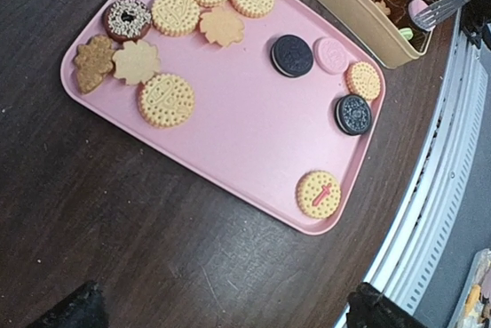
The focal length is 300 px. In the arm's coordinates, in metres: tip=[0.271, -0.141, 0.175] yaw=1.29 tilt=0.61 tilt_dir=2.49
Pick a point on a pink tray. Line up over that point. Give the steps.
Pink tray: pixel (261, 130)
Spot straight below the gripper: (181, 234)
Offset right in the picture ≈ 0.075 m
Offset up in the picture ≈ 0.097 m
Picture right, in the arm's axes = (cos(yaw), sin(yaw)) = (cos(1.29), sin(1.29)) = (0.277, 0.961)
Picture up, in the arm's axes = (-sin(yaw), cos(yaw)) = (-0.961, 0.277)
Move = offset right * picture right + offset up * picture up = 0.075 * (0.277, 0.961) + 0.097 * (-0.961, 0.277) = (-0.072, 0.099) m
Goal = tip + move = (0.271, -0.141) + (-0.072, 0.099) = (0.199, -0.042) m
Distance to move = sqrt((-0.072)^2 + 0.099^2) = 0.122 m
Lined up to begin with (within 0.02 m)? 0.122 >= 0.02, so no
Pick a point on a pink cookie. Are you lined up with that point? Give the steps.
Pink cookie: pixel (329, 52)
Spot straight below the gripper: (181, 234)
Offset right in the picture ≈ 0.159 m
Offset up in the picture ≈ 0.188 m
Picture right, in the arm's axes = (cos(yaw), sin(yaw)) = (cos(1.29), sin(1.29)) = (0.277, 0.961)
Picture up, in the arm's axes = (-sin(yaw), cos(yaw)) = (-0.961, 0.277)
Move = offset right * picture right + offset up * picture up = 0.159 * (0.277, 0.961) + 0.188 * (-0.961, 0.277) = (-0.137, 0.205) m
Goal = tip + move = (0.271, -0.141) + (-0.137, 0.205) = (0.134, 0.064) m
Distance to move = sqrt((-0.137)^2 + 0.205^2) = 0.247 m
Lined up (within 0.02 m)? 0.247 >= 0.02, so no
